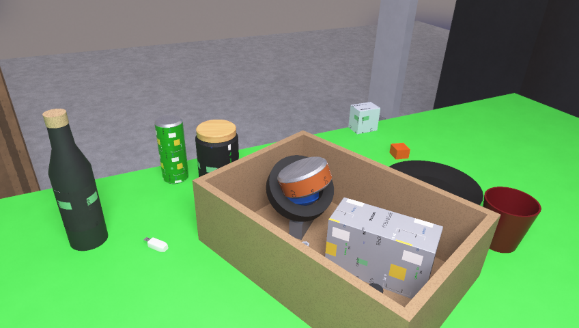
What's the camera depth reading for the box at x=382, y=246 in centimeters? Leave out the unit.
59.5
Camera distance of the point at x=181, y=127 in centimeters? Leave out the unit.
81.6
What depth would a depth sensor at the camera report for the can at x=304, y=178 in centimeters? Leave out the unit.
64.0
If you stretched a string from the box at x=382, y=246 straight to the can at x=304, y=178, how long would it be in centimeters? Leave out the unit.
15.1
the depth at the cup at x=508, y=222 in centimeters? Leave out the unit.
66.9
